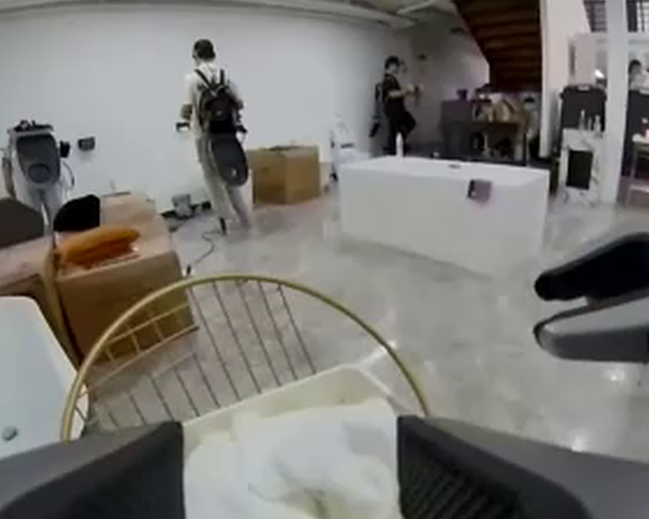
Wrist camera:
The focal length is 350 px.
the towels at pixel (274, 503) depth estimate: 1.0 ft
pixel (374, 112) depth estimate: 16.7 ft
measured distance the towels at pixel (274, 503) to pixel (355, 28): 18.1 ft
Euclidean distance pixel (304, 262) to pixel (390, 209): 2.3 ft
